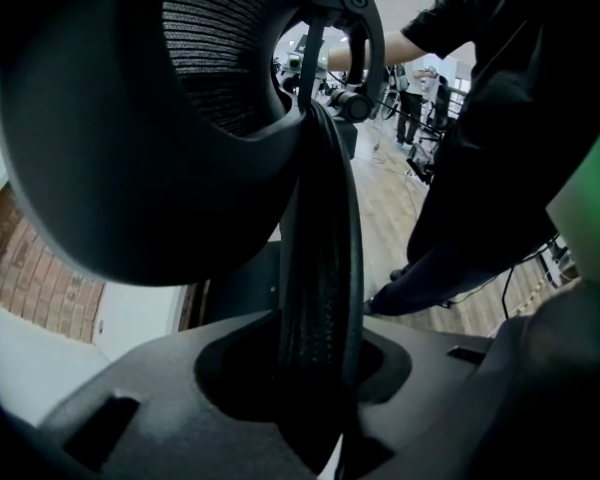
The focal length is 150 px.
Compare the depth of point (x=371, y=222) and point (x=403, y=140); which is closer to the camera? Point (x=371, y=222).
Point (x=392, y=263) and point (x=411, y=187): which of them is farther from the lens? Point (x=411, y=187).
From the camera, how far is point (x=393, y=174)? 1.52 m.
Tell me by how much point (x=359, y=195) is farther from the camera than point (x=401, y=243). 0.34 m.
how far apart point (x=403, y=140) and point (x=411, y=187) 1.23 m.
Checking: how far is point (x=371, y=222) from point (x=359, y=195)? 0.35 m.
